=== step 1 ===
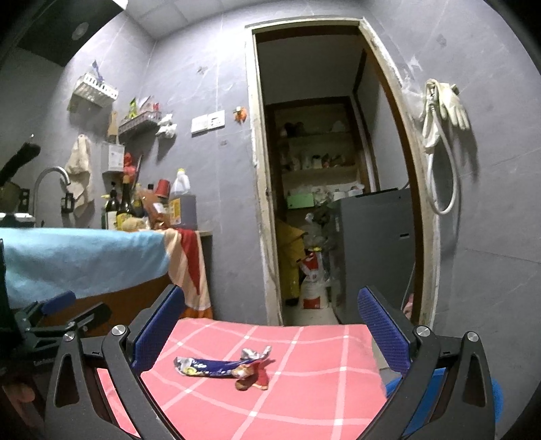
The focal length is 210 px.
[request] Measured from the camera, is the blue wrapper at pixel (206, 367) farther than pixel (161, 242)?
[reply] No
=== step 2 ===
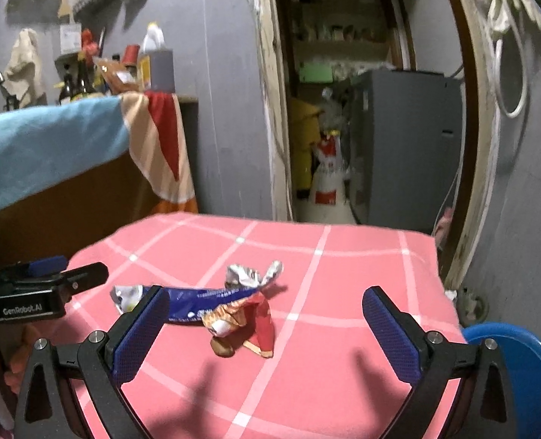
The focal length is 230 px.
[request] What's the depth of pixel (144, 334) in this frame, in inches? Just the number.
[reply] 3.0
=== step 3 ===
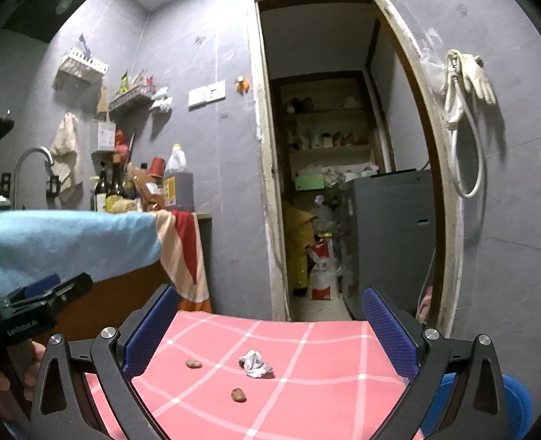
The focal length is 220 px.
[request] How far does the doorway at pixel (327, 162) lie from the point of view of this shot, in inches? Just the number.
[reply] 77.4
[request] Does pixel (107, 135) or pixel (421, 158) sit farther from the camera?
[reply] pixel (421, 158)
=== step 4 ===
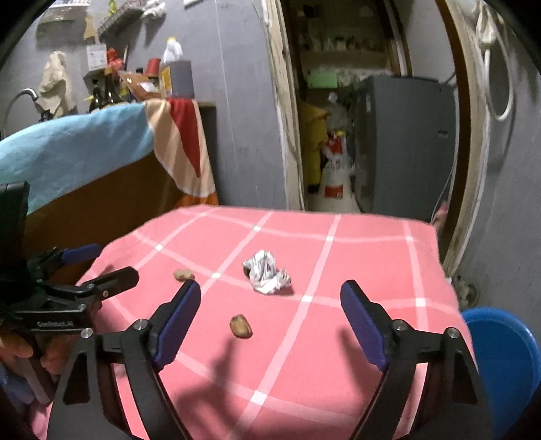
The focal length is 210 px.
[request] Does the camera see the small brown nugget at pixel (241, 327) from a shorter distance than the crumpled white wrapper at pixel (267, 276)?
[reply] Yes
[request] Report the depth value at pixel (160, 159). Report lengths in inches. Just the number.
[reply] 16.0
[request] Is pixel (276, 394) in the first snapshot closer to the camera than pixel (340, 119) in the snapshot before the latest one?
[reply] Yes
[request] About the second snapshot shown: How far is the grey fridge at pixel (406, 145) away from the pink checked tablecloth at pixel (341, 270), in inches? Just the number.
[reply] 35.4
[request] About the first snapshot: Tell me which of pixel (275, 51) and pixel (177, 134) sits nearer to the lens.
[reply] pixel (177, 134)
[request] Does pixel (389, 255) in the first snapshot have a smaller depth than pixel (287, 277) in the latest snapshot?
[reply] No
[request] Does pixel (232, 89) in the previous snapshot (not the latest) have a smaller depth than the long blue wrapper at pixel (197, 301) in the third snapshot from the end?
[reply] No
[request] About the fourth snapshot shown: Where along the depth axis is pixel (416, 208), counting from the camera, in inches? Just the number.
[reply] 36.1
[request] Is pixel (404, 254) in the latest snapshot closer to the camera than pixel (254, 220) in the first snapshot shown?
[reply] Yes
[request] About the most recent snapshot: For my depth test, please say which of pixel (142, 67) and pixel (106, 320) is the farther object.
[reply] pixel (142, 67)
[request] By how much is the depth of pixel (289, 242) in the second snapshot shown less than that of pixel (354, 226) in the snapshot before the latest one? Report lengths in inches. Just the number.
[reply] 31.3
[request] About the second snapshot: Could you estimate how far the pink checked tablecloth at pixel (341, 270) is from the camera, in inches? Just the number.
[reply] 9.3
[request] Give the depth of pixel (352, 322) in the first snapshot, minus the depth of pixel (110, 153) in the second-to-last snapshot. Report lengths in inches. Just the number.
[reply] 10.9
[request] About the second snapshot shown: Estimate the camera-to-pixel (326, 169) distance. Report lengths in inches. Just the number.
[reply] 59.7
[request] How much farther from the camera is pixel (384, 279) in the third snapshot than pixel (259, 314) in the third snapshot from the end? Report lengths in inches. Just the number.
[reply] 34.3
